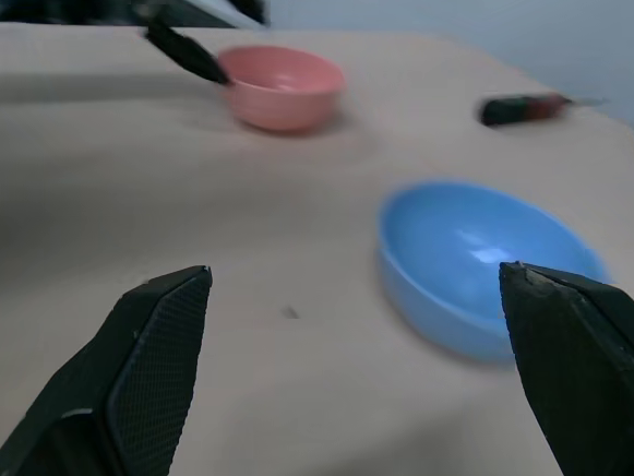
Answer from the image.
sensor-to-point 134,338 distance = 2.6 inches
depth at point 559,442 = 3.0 inches
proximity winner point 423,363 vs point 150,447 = point 150,447
